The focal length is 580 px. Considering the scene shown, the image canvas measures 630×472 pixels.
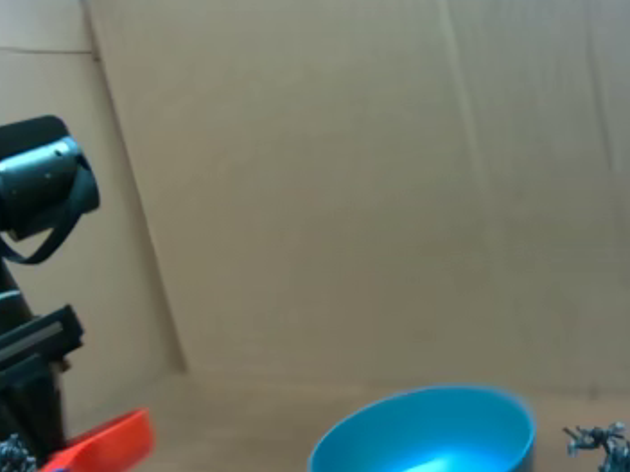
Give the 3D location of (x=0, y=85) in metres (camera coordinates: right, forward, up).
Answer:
(-0.508, 0.950, 0.243)

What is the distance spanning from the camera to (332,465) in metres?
0.463

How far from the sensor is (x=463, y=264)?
0.684 meters

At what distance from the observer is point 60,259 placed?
98.3 centimetres

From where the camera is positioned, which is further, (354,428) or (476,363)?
(476,363)

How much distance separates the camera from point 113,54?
3.250ft

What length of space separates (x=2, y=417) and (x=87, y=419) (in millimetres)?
737

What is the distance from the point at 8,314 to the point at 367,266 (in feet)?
1.631

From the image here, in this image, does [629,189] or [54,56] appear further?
[54,56]

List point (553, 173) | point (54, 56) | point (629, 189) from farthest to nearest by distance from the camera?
point (54, 56) > point (553, 173) > point (629, 189)

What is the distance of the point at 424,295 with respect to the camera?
2.386 ft

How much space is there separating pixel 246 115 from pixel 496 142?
1.197 feet

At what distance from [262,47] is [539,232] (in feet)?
1.408

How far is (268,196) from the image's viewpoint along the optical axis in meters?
0.849

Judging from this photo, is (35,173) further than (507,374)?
No

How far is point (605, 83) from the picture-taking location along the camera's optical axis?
54.8cm

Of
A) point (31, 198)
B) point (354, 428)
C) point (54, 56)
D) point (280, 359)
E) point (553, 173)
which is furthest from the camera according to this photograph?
point (54, 56)

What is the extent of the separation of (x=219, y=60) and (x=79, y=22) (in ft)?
1.183

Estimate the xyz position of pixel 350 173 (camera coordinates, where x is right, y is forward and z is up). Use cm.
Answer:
(4.6, 75.1, 8.0)

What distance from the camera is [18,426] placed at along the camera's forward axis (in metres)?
0.328

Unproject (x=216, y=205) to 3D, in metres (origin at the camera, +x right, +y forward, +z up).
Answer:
(-0.154, 0.918, 0.047)

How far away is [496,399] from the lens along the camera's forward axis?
453 millimetres

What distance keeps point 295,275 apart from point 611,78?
47.9cm
